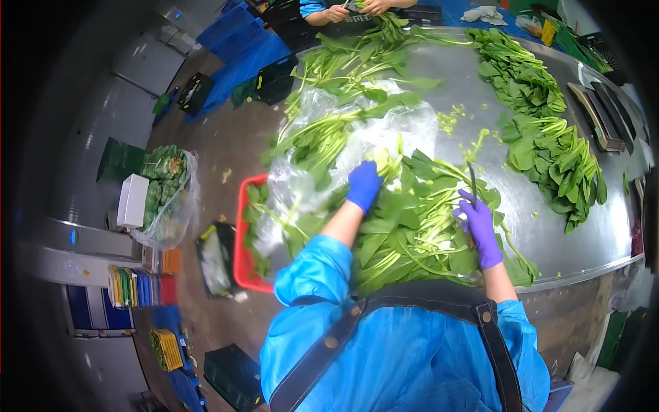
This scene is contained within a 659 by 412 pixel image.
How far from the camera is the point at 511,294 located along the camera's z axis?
29.3 cm

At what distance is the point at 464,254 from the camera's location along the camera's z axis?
0.44 metres

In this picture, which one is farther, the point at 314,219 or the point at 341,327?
the point at 314,219

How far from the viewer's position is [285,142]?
71.5 cm

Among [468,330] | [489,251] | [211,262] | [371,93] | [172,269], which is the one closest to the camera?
[468,330]

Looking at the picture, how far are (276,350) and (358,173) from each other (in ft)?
1.31

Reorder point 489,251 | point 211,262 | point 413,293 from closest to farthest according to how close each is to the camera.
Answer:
point 413,293, point 489,251, point 211,262

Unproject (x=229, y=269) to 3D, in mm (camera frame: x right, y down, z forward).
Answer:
(-954, 431, 1640)

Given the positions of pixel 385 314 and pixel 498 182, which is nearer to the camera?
pixel 385 314

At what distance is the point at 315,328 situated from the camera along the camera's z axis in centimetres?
21.7

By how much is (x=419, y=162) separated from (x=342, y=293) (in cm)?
41.6

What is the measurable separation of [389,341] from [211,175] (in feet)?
7.86

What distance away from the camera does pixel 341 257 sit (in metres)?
0.37

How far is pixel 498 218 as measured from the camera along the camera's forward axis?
0.43m

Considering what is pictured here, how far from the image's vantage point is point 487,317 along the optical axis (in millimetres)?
205

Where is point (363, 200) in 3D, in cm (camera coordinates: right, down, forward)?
(5.2, -4.1, 44.7)

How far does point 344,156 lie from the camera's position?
0.55 meters

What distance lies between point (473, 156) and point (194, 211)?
2.62 metres

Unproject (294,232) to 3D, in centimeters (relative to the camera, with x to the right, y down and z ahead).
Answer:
(-12.9, 3.8, 61.3)

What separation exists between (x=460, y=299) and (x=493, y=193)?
0.38 meters

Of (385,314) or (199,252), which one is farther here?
(199,252)

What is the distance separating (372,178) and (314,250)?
0.23 m

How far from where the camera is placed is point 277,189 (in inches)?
25.17
